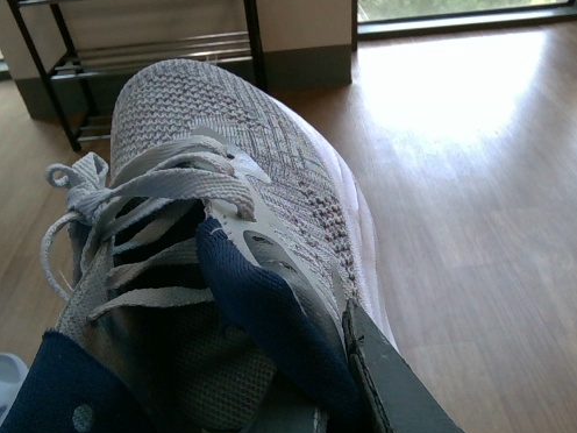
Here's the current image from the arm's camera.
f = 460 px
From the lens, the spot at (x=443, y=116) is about 113 cm away.
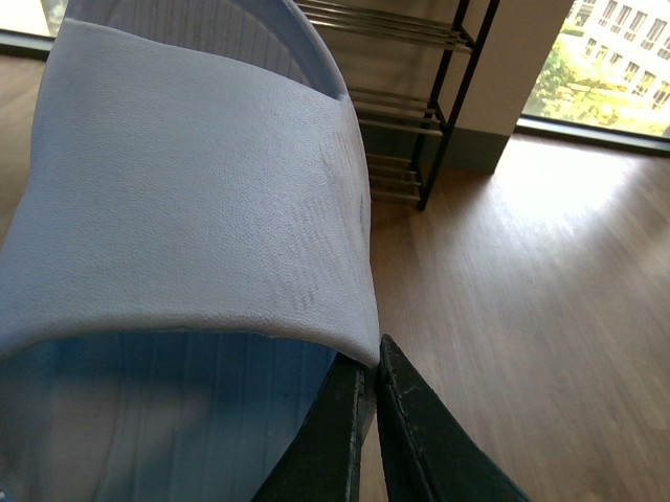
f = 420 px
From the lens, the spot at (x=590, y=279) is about 87 cm away.
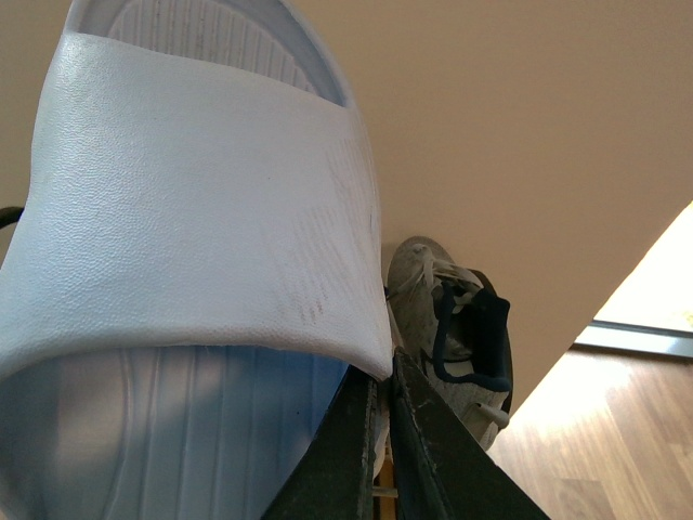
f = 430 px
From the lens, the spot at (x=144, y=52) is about 10 cm away.
